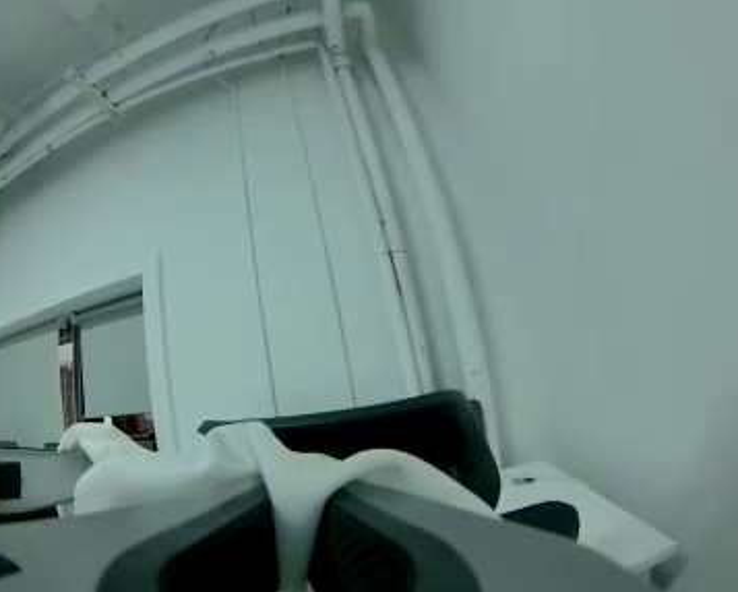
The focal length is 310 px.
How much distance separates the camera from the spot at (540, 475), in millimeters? 813 mm
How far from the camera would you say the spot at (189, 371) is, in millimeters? 1124 mm
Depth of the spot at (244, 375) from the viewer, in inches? 44.1 in
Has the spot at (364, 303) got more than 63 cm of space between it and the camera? yes
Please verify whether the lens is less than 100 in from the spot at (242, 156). yes
